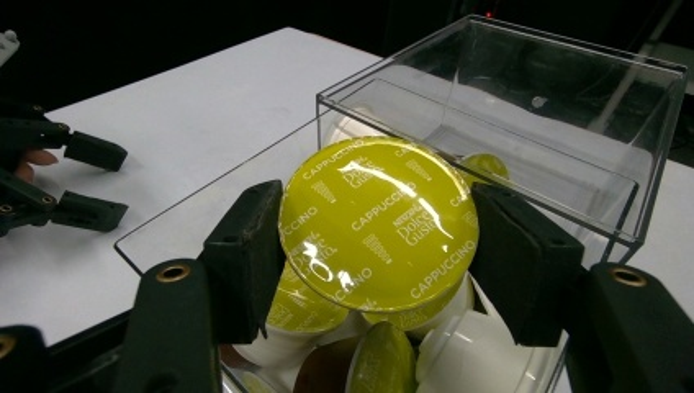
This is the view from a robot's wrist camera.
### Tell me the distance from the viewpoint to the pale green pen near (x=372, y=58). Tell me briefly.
I can't spot any pale green pen.

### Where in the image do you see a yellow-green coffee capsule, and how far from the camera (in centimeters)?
(x=377, y=223), 8.2 cm

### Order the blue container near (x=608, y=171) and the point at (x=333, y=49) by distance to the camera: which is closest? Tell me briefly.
I can't see the blue container here.

